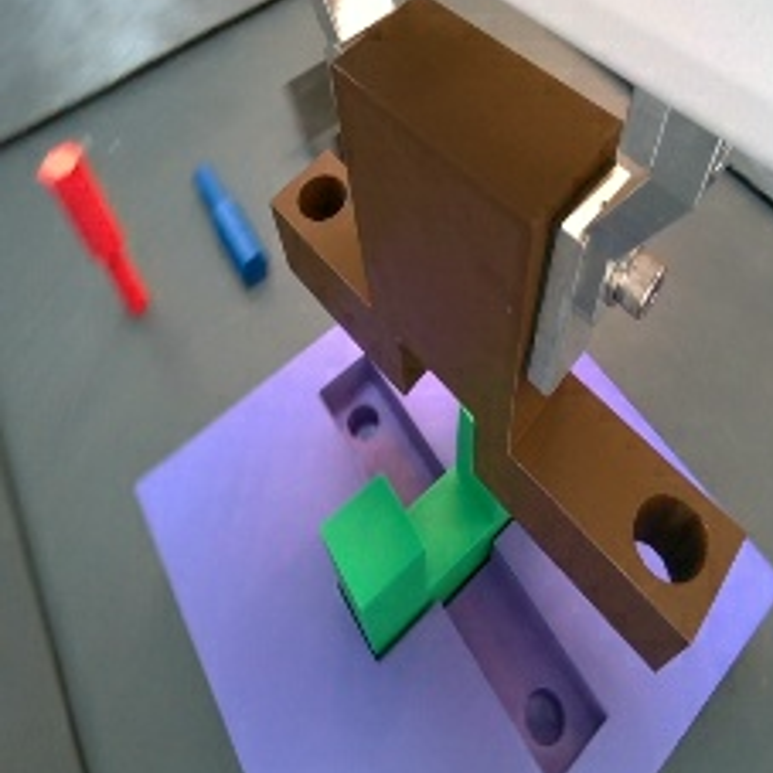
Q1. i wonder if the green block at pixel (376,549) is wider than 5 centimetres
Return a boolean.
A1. false

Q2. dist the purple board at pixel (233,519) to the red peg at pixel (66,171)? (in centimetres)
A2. about 18.8 centimetres

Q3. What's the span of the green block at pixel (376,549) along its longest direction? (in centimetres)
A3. about 5.8 centimetres

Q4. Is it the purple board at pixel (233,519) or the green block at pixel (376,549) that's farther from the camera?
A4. the purple board

